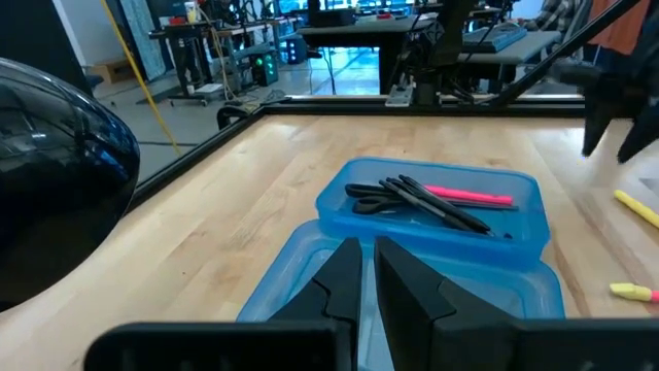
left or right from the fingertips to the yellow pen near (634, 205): Right
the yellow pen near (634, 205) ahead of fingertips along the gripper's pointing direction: 23.7 centimeters
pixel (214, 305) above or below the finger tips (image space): Below
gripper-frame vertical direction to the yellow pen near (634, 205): Down
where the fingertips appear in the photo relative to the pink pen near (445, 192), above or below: Below
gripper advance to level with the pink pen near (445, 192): 27.6 centimeters
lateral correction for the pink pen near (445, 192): Right
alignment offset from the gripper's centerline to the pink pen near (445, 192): Right by 12.4 centimeters, down by 8.4 centimeters
